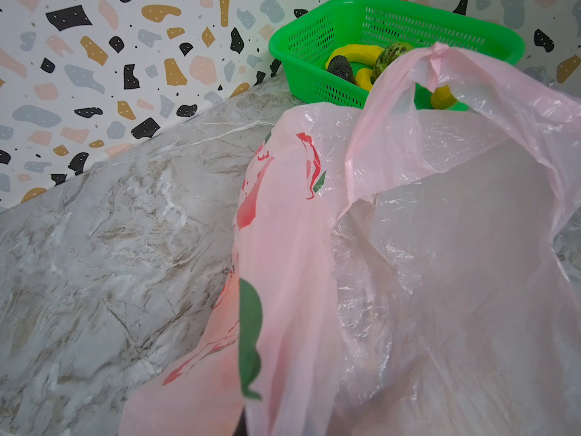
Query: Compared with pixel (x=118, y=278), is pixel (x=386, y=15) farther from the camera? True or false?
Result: true
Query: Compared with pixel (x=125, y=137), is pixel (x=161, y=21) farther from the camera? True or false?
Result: false
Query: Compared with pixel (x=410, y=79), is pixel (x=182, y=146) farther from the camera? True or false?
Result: true
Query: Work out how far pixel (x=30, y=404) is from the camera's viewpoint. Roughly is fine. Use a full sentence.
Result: Relative to the camera, pixel (x=30, y=404) sits at a depth of 10 in.
